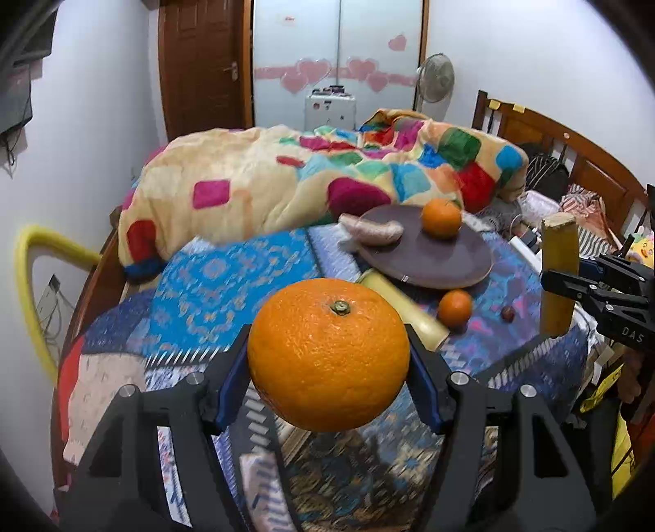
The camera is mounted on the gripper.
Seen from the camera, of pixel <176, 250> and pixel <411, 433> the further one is pixel <176, 250>.
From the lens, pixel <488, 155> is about 23.4 inches away.
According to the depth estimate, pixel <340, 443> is 6.0 inches from the camera.
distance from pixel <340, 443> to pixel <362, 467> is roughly 1.0 inches
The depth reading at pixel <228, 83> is 72.2 inches.
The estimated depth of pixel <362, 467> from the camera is 5.3 inches.
